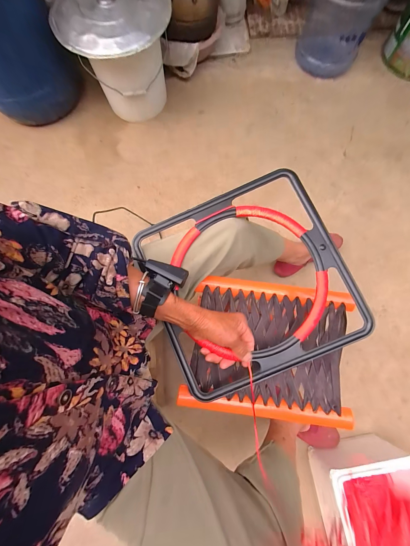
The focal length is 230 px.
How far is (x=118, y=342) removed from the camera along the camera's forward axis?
0.357 meters

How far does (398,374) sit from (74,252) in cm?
97.5

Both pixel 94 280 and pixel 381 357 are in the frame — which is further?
pixel 381 357

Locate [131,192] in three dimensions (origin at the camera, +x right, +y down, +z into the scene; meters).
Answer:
(-0.274, -0.288, 0.867)

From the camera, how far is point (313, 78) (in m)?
0.994

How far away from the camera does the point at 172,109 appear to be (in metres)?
0.967

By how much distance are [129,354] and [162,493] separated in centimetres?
21.3

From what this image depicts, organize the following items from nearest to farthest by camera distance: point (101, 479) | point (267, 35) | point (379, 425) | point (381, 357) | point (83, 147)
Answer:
point (101, 479) → point (379, 425) → point (381, 357) → point (83, 147) → point (267, 35)

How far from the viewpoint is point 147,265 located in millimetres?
375

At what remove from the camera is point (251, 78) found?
0.958 meters

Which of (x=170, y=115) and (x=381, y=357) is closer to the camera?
(x=381, y=357)

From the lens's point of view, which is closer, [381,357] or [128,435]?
[128,435]

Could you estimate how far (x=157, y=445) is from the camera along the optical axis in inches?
13.72

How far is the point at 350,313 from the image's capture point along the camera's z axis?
44.8 cm

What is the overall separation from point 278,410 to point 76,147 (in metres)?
1.117

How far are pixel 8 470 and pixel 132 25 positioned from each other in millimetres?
1030

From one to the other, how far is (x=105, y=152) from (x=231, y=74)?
0.596 metres

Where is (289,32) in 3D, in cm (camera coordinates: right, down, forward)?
(35.1, -100.0, 104.1)

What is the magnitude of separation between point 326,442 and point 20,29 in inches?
58.97

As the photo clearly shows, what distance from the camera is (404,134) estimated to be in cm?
91.8

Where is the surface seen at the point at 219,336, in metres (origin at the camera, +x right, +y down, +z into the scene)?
(0.020, 0.100, 0.335)

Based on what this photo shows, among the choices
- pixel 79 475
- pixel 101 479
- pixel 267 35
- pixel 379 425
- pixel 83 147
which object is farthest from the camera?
pixel 267 35

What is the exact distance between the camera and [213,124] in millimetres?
942
